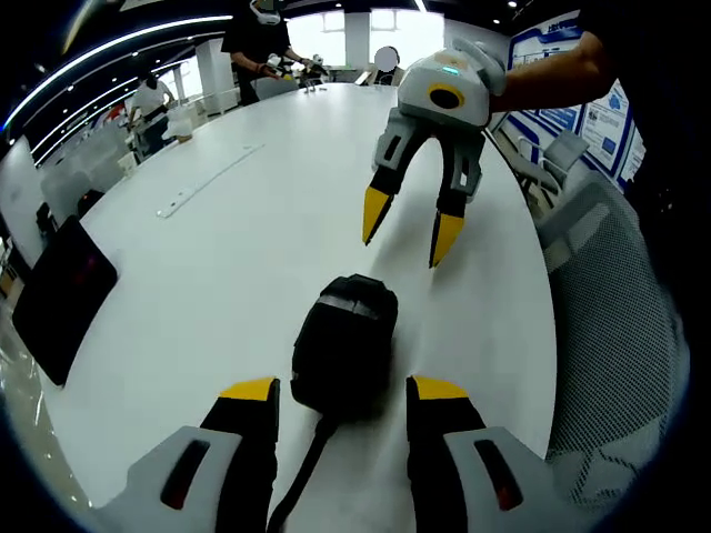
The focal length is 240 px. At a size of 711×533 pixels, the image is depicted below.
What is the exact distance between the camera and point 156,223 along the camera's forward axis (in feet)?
1.017

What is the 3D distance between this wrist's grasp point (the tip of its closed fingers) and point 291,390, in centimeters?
3.5

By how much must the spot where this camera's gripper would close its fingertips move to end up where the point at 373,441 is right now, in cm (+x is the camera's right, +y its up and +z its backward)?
(1.4, -6.8, -2.5)

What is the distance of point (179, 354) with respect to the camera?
0.176m

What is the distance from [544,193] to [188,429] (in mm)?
3024

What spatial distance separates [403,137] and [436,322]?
0.169 m

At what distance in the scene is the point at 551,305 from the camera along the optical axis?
0.683 feet

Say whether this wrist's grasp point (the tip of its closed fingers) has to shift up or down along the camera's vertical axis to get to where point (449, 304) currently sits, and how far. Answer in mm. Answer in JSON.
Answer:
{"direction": "up", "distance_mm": 25}

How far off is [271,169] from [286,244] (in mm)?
218

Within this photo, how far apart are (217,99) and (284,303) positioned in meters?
6.108

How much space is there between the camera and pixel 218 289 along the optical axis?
22.6 centimetres

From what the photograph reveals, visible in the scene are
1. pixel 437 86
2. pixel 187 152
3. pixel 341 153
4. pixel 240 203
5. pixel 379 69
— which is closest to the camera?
pixel 437 86

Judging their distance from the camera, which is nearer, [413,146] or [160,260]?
[413,146]

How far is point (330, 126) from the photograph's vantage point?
568mm

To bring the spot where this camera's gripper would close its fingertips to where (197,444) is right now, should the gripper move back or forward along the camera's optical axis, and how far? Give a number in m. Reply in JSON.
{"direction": "back", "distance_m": 0.069}

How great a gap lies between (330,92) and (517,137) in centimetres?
335.1

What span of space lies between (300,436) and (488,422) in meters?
0.154

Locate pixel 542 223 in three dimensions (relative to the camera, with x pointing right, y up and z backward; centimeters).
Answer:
(32.3, 7.9, -29.1)

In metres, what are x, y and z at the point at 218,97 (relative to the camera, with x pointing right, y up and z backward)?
(-3.043, 4.015, -3.664)

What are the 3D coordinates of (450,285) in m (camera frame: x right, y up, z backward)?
(0.105, -0.016, -0.230)

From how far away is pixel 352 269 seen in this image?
0.797 feet

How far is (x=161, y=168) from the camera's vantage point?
1.619ft

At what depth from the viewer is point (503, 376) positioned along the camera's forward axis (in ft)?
0.547

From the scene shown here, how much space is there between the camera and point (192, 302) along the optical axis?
0.215m

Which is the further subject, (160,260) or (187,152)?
(187,152)

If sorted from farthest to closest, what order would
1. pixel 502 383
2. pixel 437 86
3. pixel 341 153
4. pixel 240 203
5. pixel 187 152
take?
pixel 187 152 > pixel 341 153 > pixel 240 203 > pixel 502 383 > pixel 437 86

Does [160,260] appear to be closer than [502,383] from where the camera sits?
No
